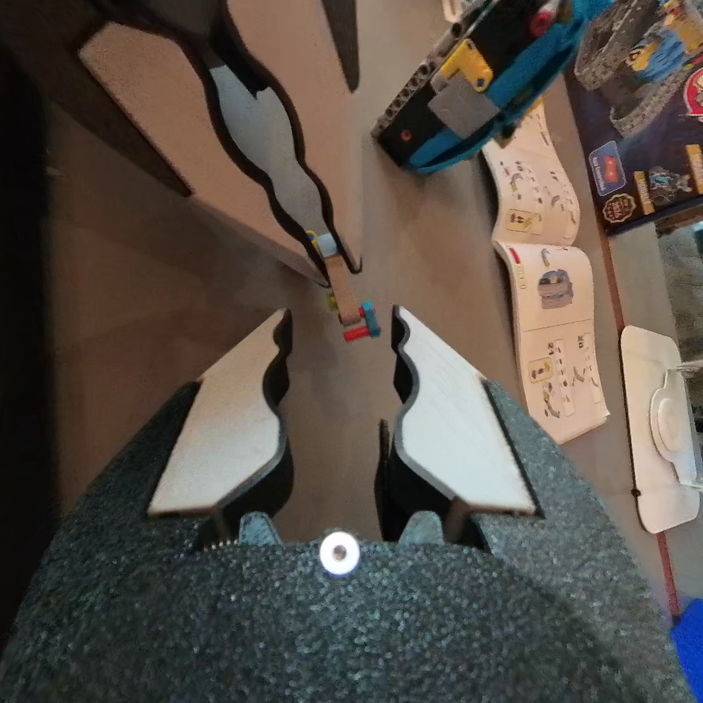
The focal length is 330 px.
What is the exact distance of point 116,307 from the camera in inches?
5.58

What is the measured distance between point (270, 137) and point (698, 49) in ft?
1.33

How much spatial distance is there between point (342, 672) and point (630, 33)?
0.55 metres

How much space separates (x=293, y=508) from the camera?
0.564ft

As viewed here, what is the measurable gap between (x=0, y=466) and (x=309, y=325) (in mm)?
135

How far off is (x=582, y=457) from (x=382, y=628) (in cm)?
34.9

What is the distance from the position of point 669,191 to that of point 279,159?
401 mm

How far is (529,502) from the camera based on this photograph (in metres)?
0.06

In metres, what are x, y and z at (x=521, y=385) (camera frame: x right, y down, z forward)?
(0.143, 0.028, 0.279)

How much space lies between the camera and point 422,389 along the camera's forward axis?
90 mm

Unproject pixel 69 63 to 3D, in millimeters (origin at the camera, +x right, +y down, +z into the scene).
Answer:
(-74, -76, 82)

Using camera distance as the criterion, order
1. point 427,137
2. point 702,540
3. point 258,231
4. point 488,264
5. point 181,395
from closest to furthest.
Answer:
point 181,395 < point 258,231 < point 427,137 < point 488,264 < point 702,540

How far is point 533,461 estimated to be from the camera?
72 mm

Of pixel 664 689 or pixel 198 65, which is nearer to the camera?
pixel 664 689

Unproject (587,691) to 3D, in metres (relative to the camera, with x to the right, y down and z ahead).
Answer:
(0.028, 0.040, 0.040)

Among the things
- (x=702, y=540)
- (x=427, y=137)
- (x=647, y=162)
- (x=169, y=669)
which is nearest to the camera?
(x=169, y=669)

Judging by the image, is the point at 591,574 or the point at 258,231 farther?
the point at 258,231

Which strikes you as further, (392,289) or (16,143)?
(392,289)

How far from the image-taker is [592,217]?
0.39 m

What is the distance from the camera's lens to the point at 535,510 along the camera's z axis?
6.3cm

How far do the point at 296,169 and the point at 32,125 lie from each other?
0.392 feet

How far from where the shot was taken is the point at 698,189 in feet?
1.06

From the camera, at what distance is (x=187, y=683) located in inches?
1.57
